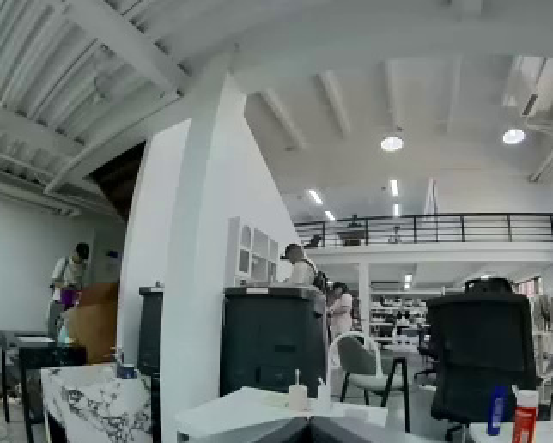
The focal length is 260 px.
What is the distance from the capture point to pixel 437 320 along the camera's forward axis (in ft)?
3.301

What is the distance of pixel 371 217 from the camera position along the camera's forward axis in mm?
7607

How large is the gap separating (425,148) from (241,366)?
747.2 centimetres

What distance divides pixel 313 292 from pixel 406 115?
6.675 metres

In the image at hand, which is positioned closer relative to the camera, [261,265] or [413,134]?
[261,265]

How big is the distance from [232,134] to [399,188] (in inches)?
264.12

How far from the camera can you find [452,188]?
260.76 inches

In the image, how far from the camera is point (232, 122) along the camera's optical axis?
169.3 centimetres

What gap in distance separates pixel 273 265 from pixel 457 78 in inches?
218.81

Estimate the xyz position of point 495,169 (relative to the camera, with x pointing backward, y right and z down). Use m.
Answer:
(-5.966, 5.961, -1.839)

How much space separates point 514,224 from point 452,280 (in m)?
2.394

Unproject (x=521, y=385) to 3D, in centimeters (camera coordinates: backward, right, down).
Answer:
(-57.6, 91.4, 55.5)

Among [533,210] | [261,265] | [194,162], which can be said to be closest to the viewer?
[194,162]

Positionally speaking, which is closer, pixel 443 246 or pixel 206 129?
pixel 206 129

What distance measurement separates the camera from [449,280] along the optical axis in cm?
618.7

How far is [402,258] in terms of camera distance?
20.682ft

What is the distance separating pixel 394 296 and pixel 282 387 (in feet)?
19.369

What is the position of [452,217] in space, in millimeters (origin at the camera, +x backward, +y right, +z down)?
(-6337, 4813, -344)

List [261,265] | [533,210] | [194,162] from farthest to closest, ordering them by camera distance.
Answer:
1. [533,210]
2. [261,265]
3. [194,162]

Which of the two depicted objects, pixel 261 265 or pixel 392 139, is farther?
pixel 392 139

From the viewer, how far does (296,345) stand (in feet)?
3.937

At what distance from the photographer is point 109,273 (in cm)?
413.3

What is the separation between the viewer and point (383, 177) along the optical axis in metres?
6.958
